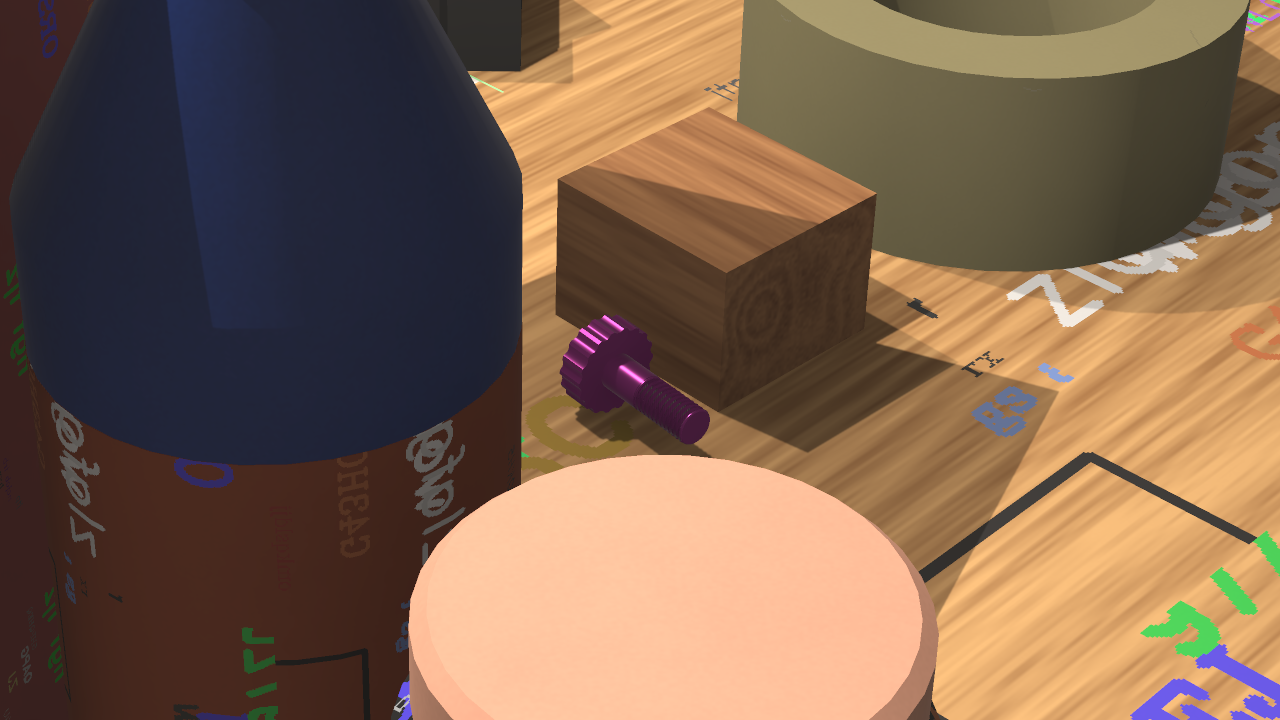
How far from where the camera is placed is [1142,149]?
58.9 centimetres

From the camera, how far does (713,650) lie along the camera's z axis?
29.9 centimetres

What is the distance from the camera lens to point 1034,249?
0.595m

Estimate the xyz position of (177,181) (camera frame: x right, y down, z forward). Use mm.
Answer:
(-54, -21, 319)

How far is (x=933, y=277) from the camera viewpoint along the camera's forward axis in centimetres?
59.5

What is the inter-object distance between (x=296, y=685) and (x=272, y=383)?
4.8 cm

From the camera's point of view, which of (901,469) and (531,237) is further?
(531,237)

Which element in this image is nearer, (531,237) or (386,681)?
(386,681)

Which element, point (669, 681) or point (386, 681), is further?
point (386, 681)

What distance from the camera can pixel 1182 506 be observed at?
0.530 meters

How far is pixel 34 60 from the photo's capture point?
37.6cm

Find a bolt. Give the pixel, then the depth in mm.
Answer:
(627, 376), 538 mm

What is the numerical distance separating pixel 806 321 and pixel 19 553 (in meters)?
0.202

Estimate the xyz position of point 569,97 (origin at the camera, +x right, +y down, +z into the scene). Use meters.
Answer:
(-0.017, -0.063, 0.655)

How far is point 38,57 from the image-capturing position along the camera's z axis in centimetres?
37.7

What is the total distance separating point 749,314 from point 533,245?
0.074m

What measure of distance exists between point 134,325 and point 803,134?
298 millimetres

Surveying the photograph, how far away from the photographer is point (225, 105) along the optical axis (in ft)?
1.039
